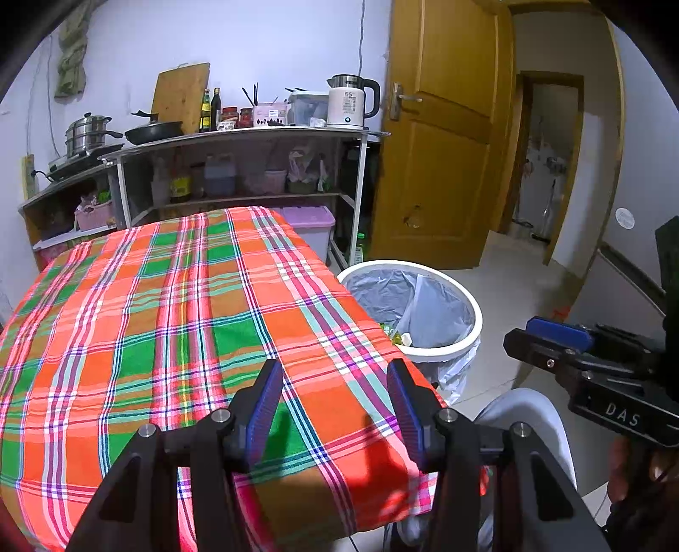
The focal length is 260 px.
The camera is separated from the surface at 193,230 by 0.448 metres.
Of the surface at 337,193 and the plaid tablecloth at 169,306, the more remote from the camera is the surface at 337,193.
Of the surface at 371,84 and the surface at 180,184, the lower depth value goes to the surface at 371,84.
The picture puts the surface at 318,88 at a depth of 1.052 metres.
